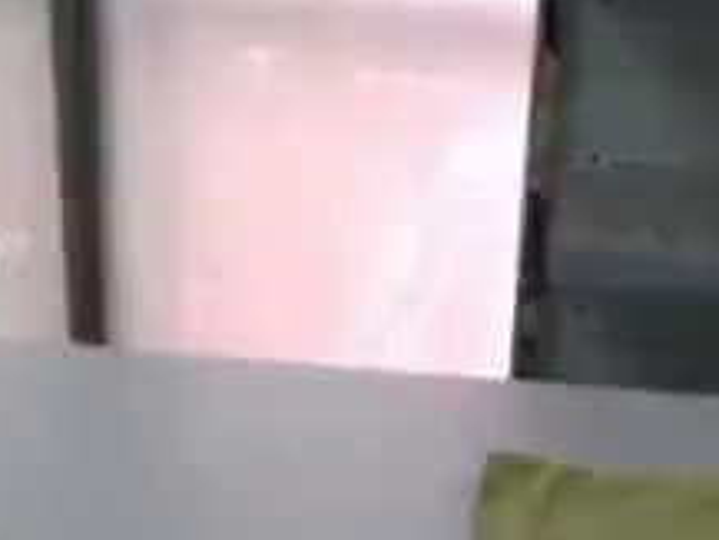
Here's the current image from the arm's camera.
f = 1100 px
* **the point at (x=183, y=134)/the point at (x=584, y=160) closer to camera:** point at (x=584, y=160)
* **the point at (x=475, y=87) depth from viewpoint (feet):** 5.2
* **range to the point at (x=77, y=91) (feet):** 5.7
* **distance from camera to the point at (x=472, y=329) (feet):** 5.6
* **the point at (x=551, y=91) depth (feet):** 4.5
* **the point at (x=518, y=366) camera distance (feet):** 4.8
